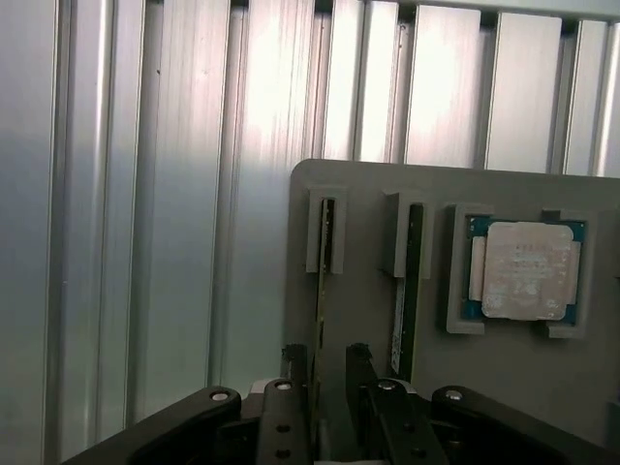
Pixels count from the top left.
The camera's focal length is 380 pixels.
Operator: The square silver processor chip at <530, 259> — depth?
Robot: It's roughly 16.6 centimeters from the lens.
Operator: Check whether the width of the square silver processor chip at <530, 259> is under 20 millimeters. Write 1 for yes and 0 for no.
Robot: 0
